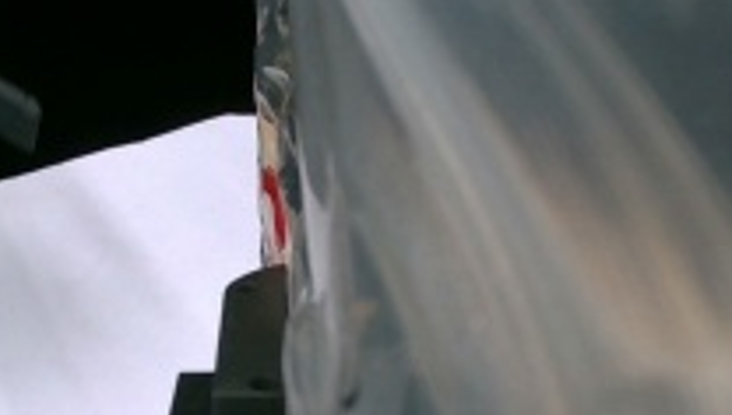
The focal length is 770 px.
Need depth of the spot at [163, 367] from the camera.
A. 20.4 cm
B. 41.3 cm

B

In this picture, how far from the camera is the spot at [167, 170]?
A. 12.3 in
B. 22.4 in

B

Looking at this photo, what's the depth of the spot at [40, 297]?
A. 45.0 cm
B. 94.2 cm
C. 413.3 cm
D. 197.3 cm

A

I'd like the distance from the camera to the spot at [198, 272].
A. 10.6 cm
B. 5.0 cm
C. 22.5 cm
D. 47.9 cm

D

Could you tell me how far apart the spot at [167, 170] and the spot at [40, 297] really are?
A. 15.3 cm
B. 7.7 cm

A

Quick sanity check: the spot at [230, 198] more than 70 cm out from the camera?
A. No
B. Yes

A

